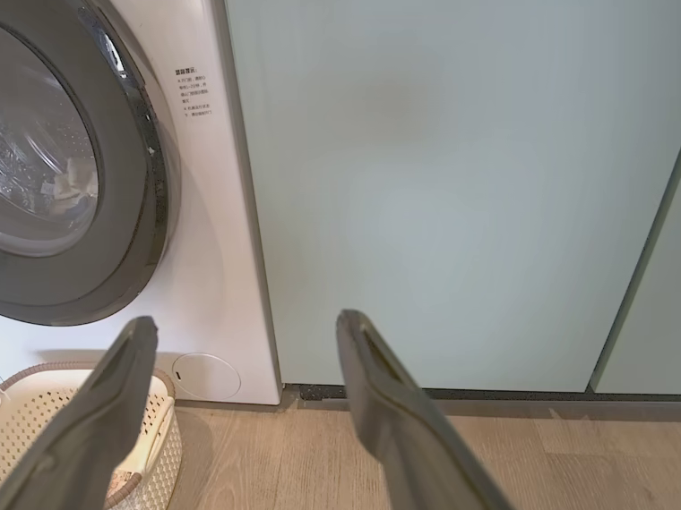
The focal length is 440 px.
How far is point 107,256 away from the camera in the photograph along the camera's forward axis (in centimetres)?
50.2

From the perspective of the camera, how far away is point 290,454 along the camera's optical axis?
65.6 centimetres

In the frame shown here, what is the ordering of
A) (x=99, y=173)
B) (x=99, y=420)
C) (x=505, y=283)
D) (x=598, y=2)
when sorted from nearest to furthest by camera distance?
(x=99, y=420)
(x=598, y=2)
(x=99, y=173)
(x=505, y=283)

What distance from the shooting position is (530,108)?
1.473ft

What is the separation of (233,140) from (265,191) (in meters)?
0.068

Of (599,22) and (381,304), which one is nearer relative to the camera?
(599,22)

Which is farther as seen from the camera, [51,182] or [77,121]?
[51,182]

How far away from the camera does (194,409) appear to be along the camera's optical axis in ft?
2.362

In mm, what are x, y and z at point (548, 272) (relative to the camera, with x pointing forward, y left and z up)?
(547, -228, -20)

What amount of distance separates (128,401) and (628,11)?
1.585 feet

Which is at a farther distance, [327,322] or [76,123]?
[327,322]

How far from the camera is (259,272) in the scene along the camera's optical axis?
1.825ft

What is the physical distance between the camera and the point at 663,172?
0.484 m

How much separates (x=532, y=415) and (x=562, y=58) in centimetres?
51.5

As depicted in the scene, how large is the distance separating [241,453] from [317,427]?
126 mm

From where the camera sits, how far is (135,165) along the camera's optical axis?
1.420 ft

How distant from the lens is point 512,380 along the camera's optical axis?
0.642 metres

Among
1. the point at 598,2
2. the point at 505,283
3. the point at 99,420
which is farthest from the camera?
the point at 505,283

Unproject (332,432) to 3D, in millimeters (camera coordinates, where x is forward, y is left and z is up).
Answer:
(690, 12, -276)

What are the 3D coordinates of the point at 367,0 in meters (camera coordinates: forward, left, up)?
(0.394, -0.022, 0.219)

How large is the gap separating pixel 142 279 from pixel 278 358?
0.770ft

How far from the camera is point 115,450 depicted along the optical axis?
0.075 metres

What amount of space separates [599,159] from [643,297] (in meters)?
0.189
